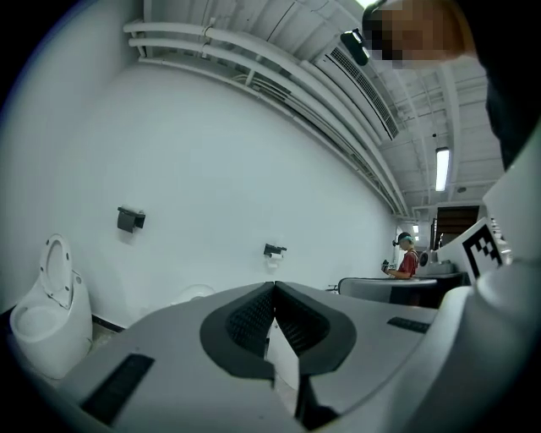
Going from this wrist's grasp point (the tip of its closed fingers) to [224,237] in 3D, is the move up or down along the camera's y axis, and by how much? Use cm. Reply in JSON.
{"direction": "down", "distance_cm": 9.6}

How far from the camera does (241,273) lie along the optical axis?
3.203ft

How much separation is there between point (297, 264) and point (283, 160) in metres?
1.040

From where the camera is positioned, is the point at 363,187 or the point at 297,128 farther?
the point at 363,187

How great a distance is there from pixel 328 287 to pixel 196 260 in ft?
5.063

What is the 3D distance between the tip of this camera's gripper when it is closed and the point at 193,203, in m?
0.928

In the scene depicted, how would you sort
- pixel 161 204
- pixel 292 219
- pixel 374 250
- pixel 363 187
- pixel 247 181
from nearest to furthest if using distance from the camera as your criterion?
pixel 161 204
pixel 247 181
pixel 292 219
pixel 363 187
pixel 374 250

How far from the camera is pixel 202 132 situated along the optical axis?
841 millimetres

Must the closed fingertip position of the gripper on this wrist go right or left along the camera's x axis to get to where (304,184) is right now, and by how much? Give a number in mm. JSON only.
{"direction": "right", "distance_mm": 339}

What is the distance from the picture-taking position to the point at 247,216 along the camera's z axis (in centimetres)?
101.2

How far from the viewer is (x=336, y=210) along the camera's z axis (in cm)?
153.1

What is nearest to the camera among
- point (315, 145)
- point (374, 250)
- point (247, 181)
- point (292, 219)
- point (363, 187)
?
point (247, 181)

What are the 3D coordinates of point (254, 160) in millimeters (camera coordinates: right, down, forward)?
(-145, -497, 1046)

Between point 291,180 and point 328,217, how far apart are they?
650 mm

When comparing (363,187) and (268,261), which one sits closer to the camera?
(268,261)

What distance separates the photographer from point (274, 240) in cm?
111.6

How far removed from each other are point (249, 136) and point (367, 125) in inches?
51.43

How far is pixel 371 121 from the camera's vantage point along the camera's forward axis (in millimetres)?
1024

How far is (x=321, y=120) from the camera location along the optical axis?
1.209m

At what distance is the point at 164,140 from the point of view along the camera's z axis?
710mm

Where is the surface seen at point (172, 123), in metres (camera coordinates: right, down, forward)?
(-0.785, -0.746, 0.727)

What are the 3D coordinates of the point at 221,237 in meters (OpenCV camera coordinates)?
(-0.374, 0.148, 0.920)

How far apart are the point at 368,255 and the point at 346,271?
2.614ft

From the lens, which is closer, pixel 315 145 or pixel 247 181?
pixel 247 181

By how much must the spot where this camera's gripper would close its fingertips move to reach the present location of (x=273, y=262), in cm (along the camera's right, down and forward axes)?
(0.7, 32.6, 92.8)

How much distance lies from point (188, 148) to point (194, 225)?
58.9 centimetres

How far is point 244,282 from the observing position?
986mm
